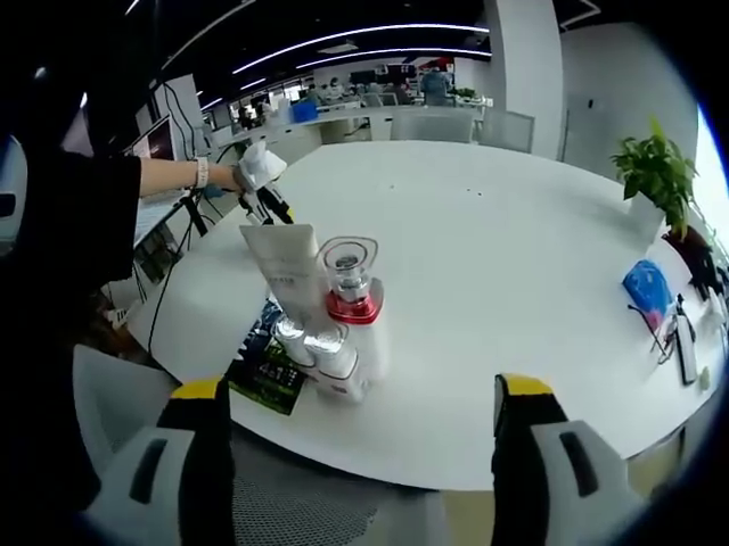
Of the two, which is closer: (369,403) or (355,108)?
(369,403)

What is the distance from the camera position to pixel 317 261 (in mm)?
155

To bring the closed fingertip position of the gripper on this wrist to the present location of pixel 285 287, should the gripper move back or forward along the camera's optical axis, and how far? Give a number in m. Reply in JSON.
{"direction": "forward", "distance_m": 0.047}

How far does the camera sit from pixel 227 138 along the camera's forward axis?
2845 mm

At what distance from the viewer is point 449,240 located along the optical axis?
15.96 inches

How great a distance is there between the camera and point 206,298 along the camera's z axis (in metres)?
0.378

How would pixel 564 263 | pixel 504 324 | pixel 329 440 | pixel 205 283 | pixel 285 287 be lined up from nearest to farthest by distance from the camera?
pixel 285 287 < pixel 329 440 < pixel 504 324 < pixel 564 263 < pixel 205 283

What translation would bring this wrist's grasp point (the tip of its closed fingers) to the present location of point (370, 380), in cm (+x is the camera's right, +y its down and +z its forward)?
(-0.2, 6.1, 11.5)

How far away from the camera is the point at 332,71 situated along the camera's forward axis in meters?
3.935

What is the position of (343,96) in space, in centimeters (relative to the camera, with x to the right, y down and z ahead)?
(-41.2, -388.1, 420.0)

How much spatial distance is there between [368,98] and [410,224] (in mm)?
3468

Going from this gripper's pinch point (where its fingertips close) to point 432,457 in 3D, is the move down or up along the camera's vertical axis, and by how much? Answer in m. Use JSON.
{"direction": "down", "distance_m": 0.121}

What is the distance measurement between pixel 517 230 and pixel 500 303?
21.1cm

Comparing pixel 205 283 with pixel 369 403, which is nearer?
pixel 369 403

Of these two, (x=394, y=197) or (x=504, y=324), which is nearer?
(x=504, y=324)

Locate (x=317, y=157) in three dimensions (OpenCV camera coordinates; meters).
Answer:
(-0.195, -0.502, 0.943)

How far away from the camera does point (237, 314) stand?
13.42 inches

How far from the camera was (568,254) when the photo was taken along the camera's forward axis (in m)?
0.337

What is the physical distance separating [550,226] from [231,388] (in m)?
0.652

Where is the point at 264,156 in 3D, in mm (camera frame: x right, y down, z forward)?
(-159, -191, 335)

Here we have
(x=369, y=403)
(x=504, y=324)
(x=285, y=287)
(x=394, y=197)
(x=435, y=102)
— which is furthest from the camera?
(x=435, y=102)

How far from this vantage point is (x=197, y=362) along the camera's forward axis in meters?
0.278

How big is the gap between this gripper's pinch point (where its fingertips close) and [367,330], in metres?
0.045

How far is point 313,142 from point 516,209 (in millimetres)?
2653

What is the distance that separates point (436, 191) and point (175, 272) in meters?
0.682

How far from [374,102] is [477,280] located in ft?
11.596

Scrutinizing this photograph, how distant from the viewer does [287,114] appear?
7.737 feet
